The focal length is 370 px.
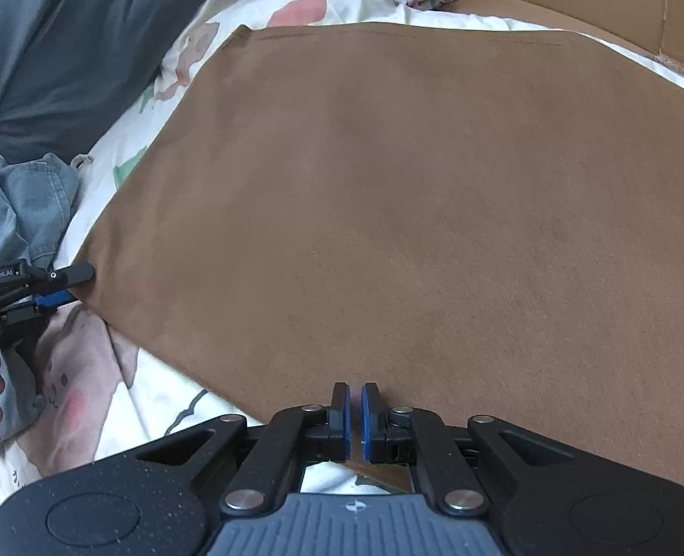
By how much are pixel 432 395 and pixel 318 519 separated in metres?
0.12

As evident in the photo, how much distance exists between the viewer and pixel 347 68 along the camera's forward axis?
0.982ft

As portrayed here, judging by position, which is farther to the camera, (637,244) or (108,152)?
(108,152)

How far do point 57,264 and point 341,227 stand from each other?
14.14 inches

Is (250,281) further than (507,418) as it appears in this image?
Yes

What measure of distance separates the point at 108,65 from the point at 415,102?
503 mm

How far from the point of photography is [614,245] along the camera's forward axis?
16.1 cm

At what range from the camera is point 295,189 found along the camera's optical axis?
0.824ft

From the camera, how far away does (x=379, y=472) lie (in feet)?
0.45

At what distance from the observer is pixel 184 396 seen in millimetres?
207

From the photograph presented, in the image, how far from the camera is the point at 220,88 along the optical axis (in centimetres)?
33.5

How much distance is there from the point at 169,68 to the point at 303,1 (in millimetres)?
246

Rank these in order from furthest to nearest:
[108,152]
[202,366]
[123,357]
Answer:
[108,152]
[123,357]
[202,366]

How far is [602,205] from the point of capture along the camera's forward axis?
0.17 m

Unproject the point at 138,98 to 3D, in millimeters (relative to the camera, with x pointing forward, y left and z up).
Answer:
(497, 337, 300)

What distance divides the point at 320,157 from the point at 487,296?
0.15 meters

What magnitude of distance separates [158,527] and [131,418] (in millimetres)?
213

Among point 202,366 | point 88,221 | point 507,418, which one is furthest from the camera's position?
point 88,221

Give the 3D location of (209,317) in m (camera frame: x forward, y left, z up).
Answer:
(0.227, 0.085, -0.025)

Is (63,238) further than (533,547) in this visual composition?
Yes

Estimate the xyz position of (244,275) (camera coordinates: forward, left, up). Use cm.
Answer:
(23.3, 6.3, 0.2)

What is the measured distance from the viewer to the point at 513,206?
196mm

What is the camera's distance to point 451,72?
255mm
